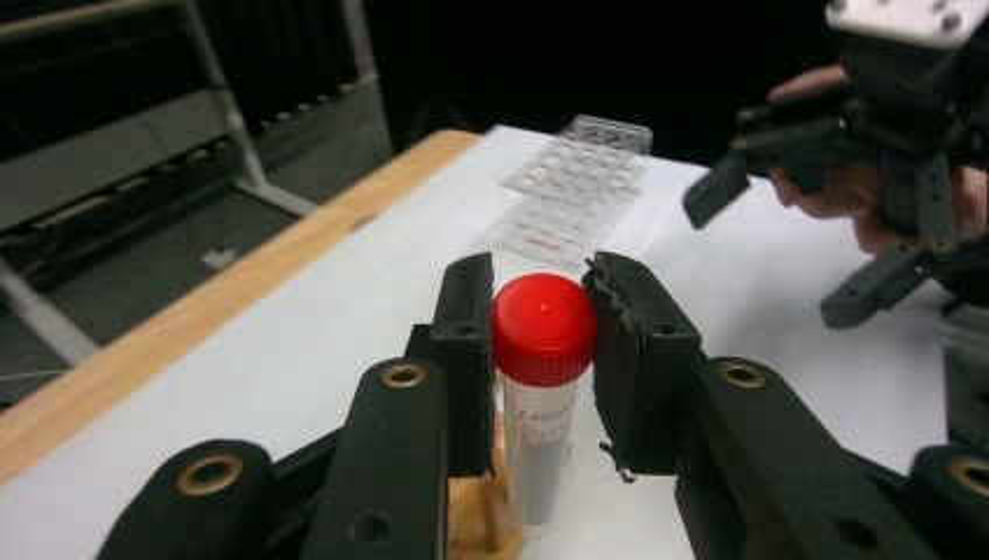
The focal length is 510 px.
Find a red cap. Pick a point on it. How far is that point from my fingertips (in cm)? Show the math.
Where the fingertips would meet: pixel (537, 314), depth ≈ 11.4 cm
Red cap: pixel (544, 332), depth ≈ 9.1 cm
Ahead = object depth − fingertip depth = 9.1 − 11.4 = -2.3 cm
Right of the fingertips ≈ -0.1 cm
Down from the fingertips ≈ 0.2 cm
Total distance = √(ahead² + right² + down²) = √((-2.3)² + (-0.1)² + 0.2²) = 2.3 cm
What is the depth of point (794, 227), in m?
0.484
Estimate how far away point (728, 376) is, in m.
0.070
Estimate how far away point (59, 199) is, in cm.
139.6
